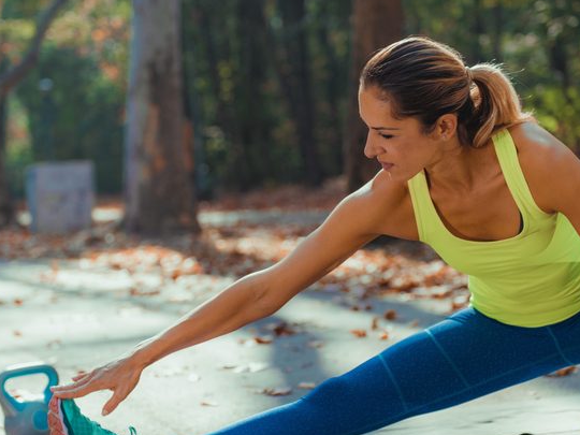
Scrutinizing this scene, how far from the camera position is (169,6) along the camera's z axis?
1627cm

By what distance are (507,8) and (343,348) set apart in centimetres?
2797

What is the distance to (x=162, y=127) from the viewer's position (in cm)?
1632

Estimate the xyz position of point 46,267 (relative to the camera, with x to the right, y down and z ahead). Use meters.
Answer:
(-3.11, 0.64, 14.85)

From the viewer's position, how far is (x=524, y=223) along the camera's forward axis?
341 cm

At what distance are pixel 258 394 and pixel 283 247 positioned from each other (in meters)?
8.80

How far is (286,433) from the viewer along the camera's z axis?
143 inches

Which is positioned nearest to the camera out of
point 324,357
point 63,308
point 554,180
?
point 554,180

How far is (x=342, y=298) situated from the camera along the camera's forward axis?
988 centimetres

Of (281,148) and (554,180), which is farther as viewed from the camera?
(281,148)

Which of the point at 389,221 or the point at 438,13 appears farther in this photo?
the point at 438,13

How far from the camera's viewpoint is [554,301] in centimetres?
366

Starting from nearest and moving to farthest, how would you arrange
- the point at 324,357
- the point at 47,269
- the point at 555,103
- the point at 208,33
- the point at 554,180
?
the point at 554,180 → the point at 324,357 → the point at 47,269 → the point at 555,103 → the point at 208,33

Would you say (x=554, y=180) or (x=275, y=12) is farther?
(x=275, y=12)

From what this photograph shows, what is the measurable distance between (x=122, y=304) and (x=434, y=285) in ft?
9.17

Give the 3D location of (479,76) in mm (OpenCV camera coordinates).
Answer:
(555, -412, 3402)

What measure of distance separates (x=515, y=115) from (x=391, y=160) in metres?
0.39

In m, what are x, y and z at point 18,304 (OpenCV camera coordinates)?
(-2.54, 0.82, 10.91)

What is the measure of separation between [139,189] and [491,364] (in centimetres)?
1315

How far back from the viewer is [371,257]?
492 inches

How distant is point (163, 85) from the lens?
16.3m

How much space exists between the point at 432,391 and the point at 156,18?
13.1m

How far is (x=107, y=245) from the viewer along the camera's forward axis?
16.8 m
